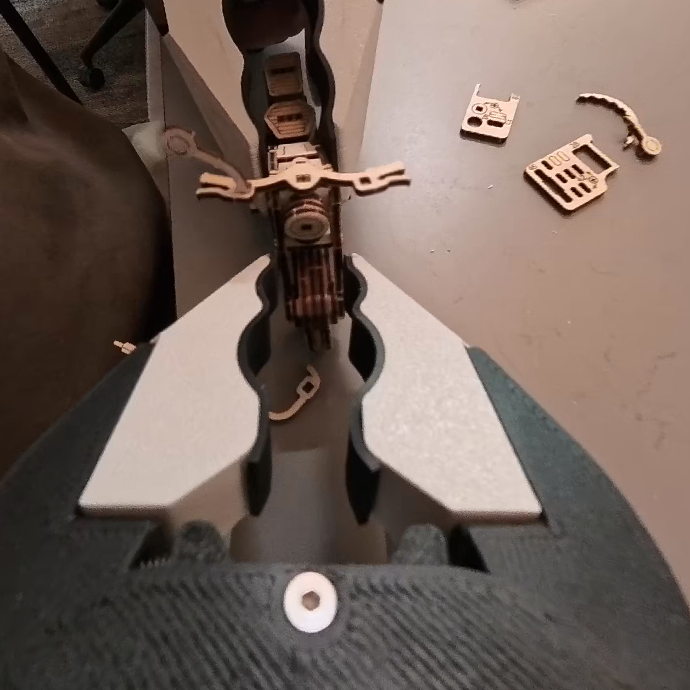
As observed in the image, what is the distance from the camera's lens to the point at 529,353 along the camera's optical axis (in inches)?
6.83

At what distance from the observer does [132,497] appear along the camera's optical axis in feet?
0.214

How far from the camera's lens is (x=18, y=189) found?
0.173 m

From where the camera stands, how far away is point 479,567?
0.065 m

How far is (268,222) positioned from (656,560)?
172 millimetres

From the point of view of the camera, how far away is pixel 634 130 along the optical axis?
20.2 centimetres

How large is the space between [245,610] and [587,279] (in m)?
0.178

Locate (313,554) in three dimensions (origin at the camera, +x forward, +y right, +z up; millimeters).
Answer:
(153, -11, -67)

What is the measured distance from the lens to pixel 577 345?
17.4 cm

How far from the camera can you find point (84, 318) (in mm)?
175

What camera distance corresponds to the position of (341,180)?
0.410 feet

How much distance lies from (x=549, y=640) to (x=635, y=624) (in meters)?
0.013

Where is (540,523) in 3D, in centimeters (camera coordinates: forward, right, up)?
(6.8, 2.7, -2.4)

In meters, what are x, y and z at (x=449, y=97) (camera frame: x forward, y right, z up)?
(0.216, 0.052, 0.127)

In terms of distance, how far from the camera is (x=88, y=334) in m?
0.174
